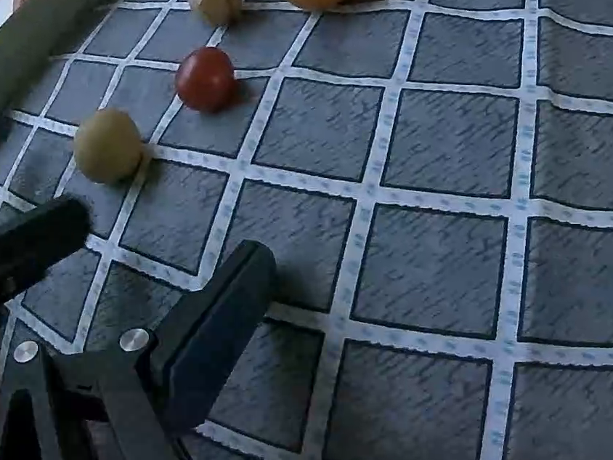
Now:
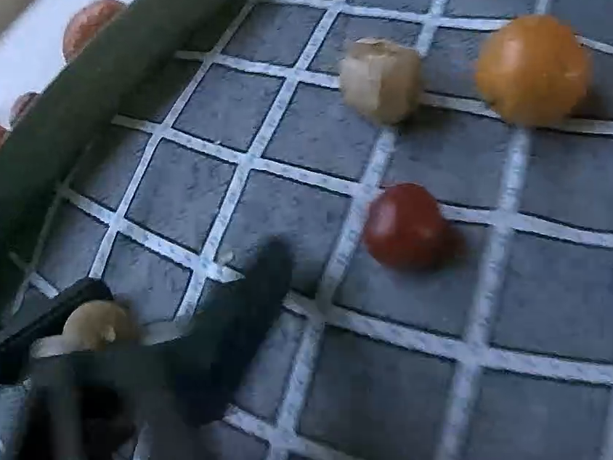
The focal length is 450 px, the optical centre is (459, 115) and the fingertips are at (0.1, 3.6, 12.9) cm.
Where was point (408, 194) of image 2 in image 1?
[207, 54]
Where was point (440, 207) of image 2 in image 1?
[238, 68]
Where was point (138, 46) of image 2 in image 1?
[66, 1]
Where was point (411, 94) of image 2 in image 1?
out of view
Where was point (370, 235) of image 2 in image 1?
[178, 85]
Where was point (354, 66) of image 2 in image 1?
out of view
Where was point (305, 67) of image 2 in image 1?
[176, 0]
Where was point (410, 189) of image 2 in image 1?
[210, 50]
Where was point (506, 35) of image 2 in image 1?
out of view
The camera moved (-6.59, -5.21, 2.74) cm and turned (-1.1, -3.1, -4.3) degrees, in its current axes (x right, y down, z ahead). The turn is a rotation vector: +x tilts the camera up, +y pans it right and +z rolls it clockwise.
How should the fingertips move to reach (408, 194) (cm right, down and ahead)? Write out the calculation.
Match in image 1: (207, 54)
Lens distortion: too large to triangulate
Depth by eye ≈ 11.6 cm
Right of the camera = (x − centre x) × depth ÷ focal length = (408 − 459) × 11.6 ÷ 450 = -1.3 cm
Down from the camera = (y − centre y) × depth ÷ focal length = (194 − 115) × 11.6 ÷ 450 = 2.0 cm
Offset = (right, down, depth) − fingertips = (-1.3, 2.0, 11.6) − (0.1, 3.6, 12.9) = (-1.4, -1.6, -1.3) cm
Is that point where the fingertips would close? no
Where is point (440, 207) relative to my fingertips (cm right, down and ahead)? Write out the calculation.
Match in image 1: (238, 68)
Lens distortion: too large to triangulate
Depth by eye ≈ 12.9 cm
Right of the camera = (x − centre x) × depth ÷ focal length = (440 − 459) × 12.9 ÷ 450 = -0.5 cm
Down from the camera = (y − centre y) × depth ÷ focal length = (207 − 115) × 12.9 ÷ 450 = 2.6 cm
Offset = (right, down, depth) − fingertips = (-0.5, 2.6, 12.9) − (0.1, 3.6, 12.9) = (-0.6, -1.0, 0.0) cm
Is that point where the fingertips would close? yes
